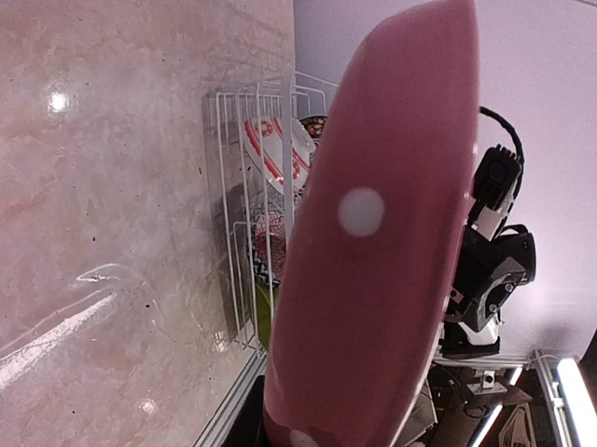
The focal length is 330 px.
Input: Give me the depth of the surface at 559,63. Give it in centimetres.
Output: About 52.6 cm
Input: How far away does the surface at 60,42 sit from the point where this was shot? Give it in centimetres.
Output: About 16.9 cm
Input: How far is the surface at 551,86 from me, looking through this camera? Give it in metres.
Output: About 0.552 m
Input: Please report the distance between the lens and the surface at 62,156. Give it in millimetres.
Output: About 193 mm
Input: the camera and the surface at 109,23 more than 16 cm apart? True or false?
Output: True
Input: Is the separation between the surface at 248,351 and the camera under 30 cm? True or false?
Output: False
